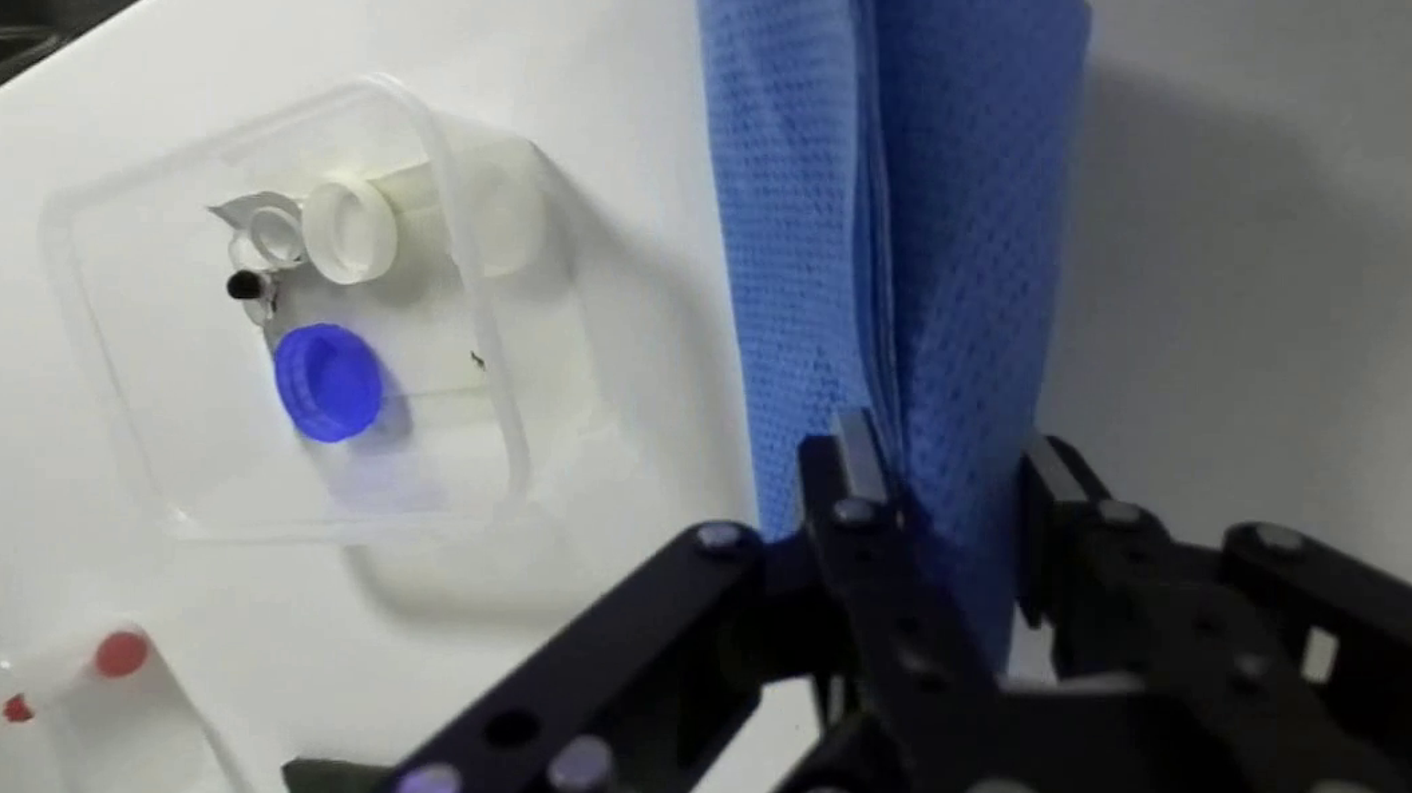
<question>Please give distance of the bowl near [188, 415] from the blue cap near [331, 384]. (Unit: mm) Roughly is fine.</question>
<answer>Around 99 millimeters</answer>
<question>To pick up the blue cap, how wide is it across? (Unit: mm) Roughly is fine.</question>
<answer>Around 31 millimeters</answer>
<question>depth check: the blue cap vs the bowl, which is farther</question>
<answer>The bowl</answer>
